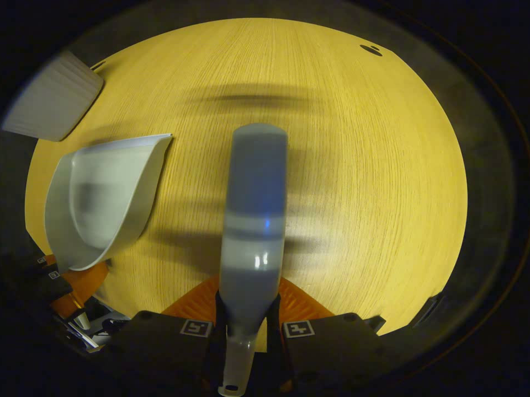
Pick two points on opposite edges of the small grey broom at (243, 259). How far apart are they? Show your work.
Physical span ≈ 3.7 cm
Opposite edges: (220, 258), (282, 263)
Span in pixels = √((282 - 220)² + (263 - 258)²) = 62 px
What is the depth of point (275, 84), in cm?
15.2
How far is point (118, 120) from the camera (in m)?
0.175
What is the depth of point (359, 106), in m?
0.141
